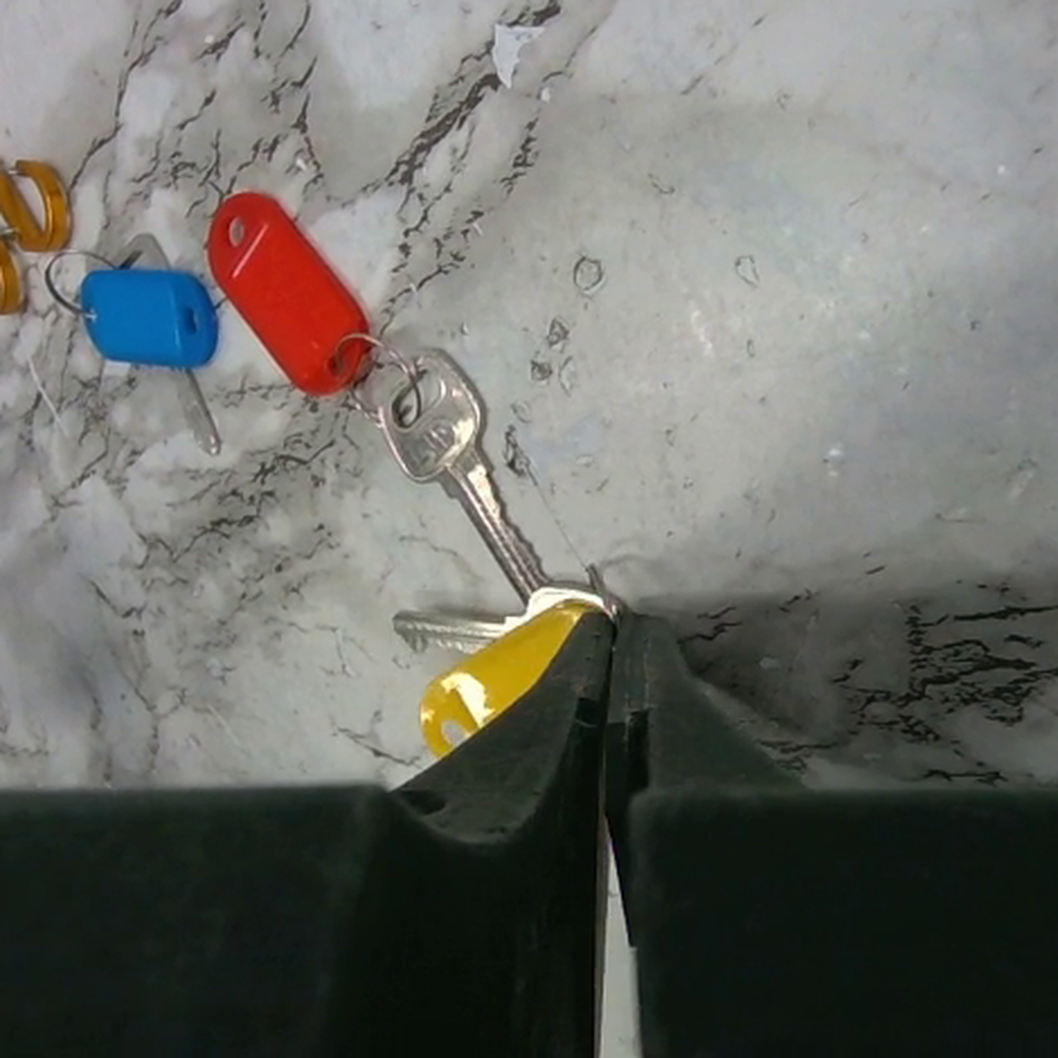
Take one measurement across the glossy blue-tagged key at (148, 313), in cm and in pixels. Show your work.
True span ≈ 2.2 cm
Edges: (148, 271), (148, 365)
Span in the image = 365 − 271 = 94 px
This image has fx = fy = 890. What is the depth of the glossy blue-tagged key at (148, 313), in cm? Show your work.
Depth = focal length × true span ÷ span in the image = 890 × 2.2 ÷ 94 = 20.8 cm
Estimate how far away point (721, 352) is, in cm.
13.3
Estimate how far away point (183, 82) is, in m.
0.185
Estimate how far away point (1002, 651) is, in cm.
12.1
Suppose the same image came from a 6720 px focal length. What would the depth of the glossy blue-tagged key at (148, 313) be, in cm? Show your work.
Depth = focal length × true span ÷ span in the image = 6720 × 2.2 ÷ 94 = 157.3 cm
